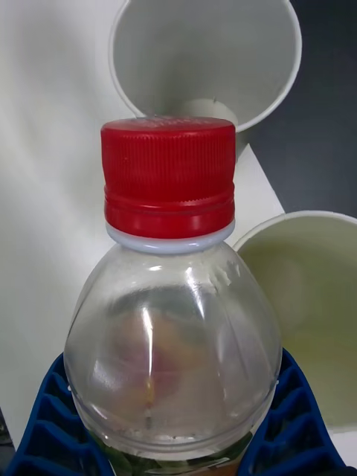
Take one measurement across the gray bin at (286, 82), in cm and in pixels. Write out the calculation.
Physical span ≈ 19.5 cm
Opposite edges: (112, 77), (295, 77)
Apparent span = 295 - 112 = 183 px
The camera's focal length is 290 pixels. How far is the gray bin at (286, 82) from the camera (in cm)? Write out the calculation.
Depth = focal length × physical span / apparent span = 290 × 19.5 / 183 = 30.9 cm
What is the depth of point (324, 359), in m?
0.408
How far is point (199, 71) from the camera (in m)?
0.471
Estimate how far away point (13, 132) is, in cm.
57.4
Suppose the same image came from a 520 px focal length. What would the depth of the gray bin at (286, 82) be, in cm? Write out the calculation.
Depth = focal length × physical span / apparent span = 520 × 19.5 / 183 = 55.4 cm
